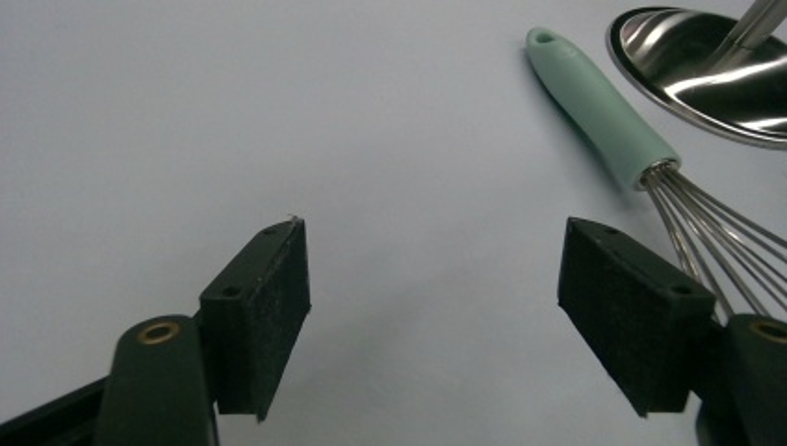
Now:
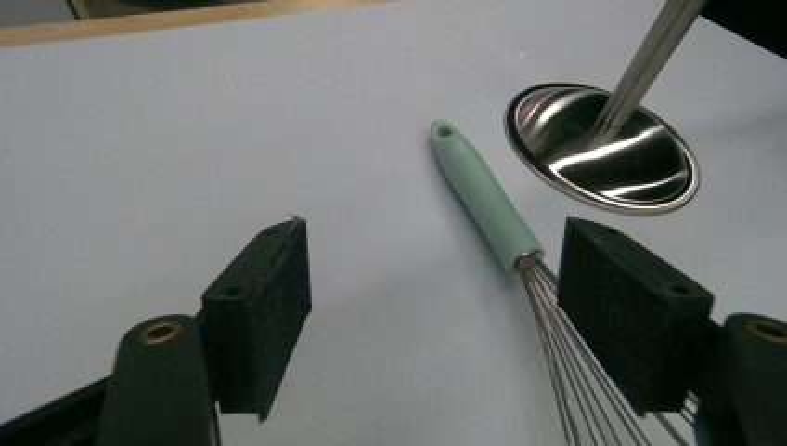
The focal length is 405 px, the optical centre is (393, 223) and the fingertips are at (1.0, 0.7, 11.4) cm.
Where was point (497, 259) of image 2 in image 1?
[612, 177]
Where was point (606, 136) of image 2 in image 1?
[735, 58]
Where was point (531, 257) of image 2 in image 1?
[664, 167]
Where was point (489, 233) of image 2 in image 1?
[605, 143]
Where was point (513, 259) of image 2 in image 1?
[639, 171]
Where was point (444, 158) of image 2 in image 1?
[544, 66]
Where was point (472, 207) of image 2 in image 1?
[582, 116]
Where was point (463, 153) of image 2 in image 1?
[569, 57]
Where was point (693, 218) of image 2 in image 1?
out of view
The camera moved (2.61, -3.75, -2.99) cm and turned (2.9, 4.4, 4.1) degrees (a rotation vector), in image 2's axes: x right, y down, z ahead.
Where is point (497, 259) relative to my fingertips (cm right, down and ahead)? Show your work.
Match in image 1: (612, 177)
Lens distortion: small
Without the rotation = (612, 177) rotated by (-2.9, -4.4, -4.1) degrees = (569, 185)
Shift in y = 185 − 259 = -74 px
Pixels from centre = 185 − 223 = -38 px
Depth = (focal length × move down − pixels from centre × move ahead) / shift = (405 × (-3.75) − (-38) × (-2.99)) / (-74) = (-1518.75 − 113.62) / (-74) = -1632.37 / (-74) = 22.1 cm
Right of the camera = (x − centre x) × depth / focal length = (497 − 393) × 22.1 / 405 = 5.7 cm
Down from the camera = (y − centre y) × depth / focal length = (259 − 223) × 22.1 / 405 = 2.0 cm
From the fingertips = (right, down, depth) − fingertips = (5.7, 2.0, 22.1) − (1.0, 0.7, 11.4) = (4.7, 1.3, 10.7) cm
Between the fingers? no
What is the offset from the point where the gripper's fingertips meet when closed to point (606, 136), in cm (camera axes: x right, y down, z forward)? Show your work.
Match in image 1: (735, 58)
Lens distortion: small
Without the rotation = (735, 58) rotated by (-2.9, -4.4, -4.1) degrees = (668, 69)
Shift in y = 69 − 136 = -67 px
Pixels from centre = 69 − 223 = -154 px
Depth = (focal length × move down − pixels from centre × move ahead) / shift = (405 × (-3.75) − (-154) × (-2.99)) / (-67) = (-1518.75 − 460.46) / (-67) = -1979.21 / (-67) = 29.5 cm
Right of the camera = (x − centre x) × depth / focal length = (606 − 393) × 29.5 / 405 = 15.5 cm
Down from the camera = (y − centre y) × depth / focal length = (136 − 223) × 29.5 / 405 = -6.3 cm
From the fingertips = (right, down, depth) − fingertips = (15.5, -6.3, 29.5) − (1.0, 0.7, 11.4) = (14.5, -7.0, 18.1) cm
Between the fingers? no
